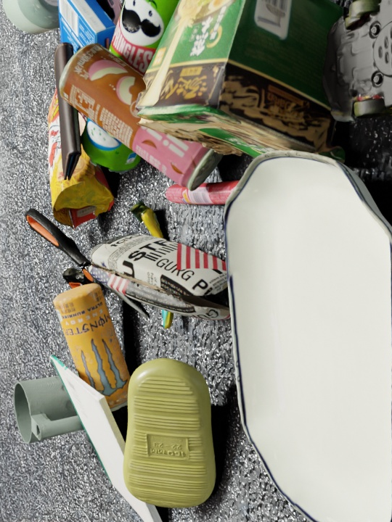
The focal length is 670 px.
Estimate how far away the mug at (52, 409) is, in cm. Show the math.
Endpoints: (35, 379), (51, 437)
Physical span ≈ 8.2 cm
Apparent span = √((51 − 35)² + (437 − 379)²) = 60 px
Distance from the camera = focal length × physical span / apparent span = 670 × 8.2 / 60 = 91.6 cm
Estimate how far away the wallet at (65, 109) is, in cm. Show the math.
Endpoints: (61, 42), (72, 175)
Physical span ≈ 14.4 cm
Apparent span = √((72 − 61)² + (175 − 42)²) = 133 px
Distance from the camera = focal length × physical span / apparent span = 670 × 14.4 / 133 = 72.5 cm
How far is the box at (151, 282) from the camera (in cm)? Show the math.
Endpoints: (90, 255), (226, 301)
Physical span ≈ 13.3 cm
Apparent span = √((226 − 90)² + (301 − 255)²) = 144 px
Distance from the camera = focal length × physical span / apparent span = 670 × 13.3 / 144 = 61.9 cm
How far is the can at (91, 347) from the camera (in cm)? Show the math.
Endpoints: (75, 287), (116, 410)
Physical span ≈ 15.3 cm
Apparent span = √((116 − 75)² + (410 − 287)²) = 130 px
Distance from the camera = focal length × physical span / apparent span = 670 × 15.3 / 130 = 78.9 cm
